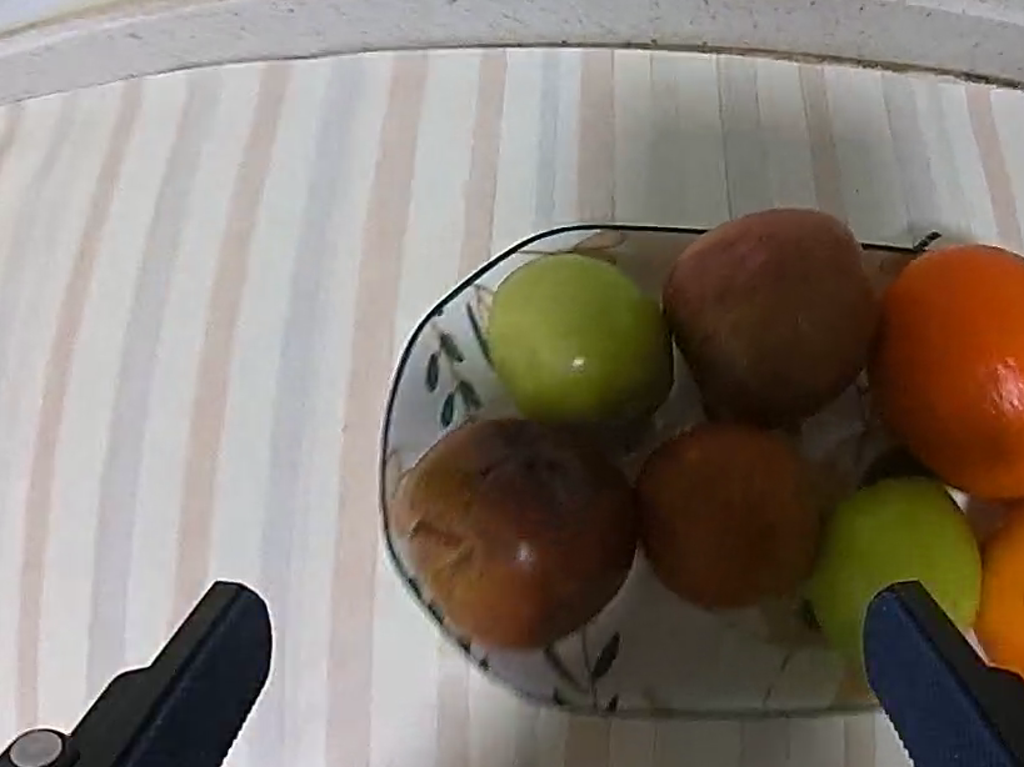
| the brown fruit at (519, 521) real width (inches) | 2.4 |
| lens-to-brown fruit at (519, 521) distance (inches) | 7.4 |
